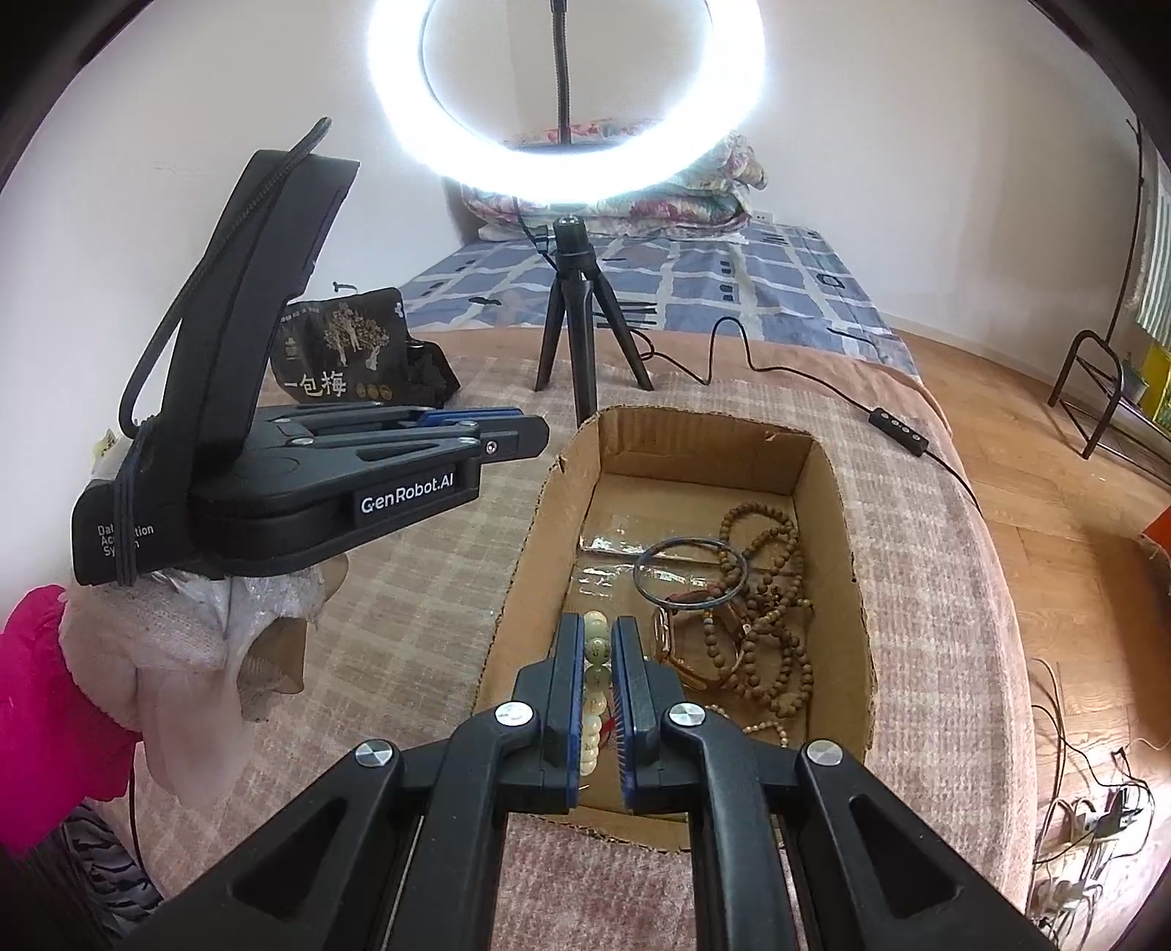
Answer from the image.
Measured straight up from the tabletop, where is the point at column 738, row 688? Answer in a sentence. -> Its height is 2.2 centimetres.
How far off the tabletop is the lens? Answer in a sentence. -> It's 24.9 centimetres up.
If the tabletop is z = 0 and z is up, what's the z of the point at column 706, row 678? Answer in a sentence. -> Its height is 2.3 centimetres.
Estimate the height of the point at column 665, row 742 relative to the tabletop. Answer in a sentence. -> It's 16.6 centimetres up.
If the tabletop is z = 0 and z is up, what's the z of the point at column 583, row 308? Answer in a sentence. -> Its height is 11.2 centimetres.
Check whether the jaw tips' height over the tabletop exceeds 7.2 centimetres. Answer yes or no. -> Yes.
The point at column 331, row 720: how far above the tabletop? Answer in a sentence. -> Its height is 0.0 centimetres.
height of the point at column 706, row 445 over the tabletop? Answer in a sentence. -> It's 3.8 centimetres up.
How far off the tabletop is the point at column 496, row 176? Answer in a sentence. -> Its height is 22.8 centimetres.
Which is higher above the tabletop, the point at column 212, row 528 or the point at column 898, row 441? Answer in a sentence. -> The point at column 212, row 528 is higher.
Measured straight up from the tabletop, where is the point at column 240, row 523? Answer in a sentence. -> It's 19.7 centimetres up.
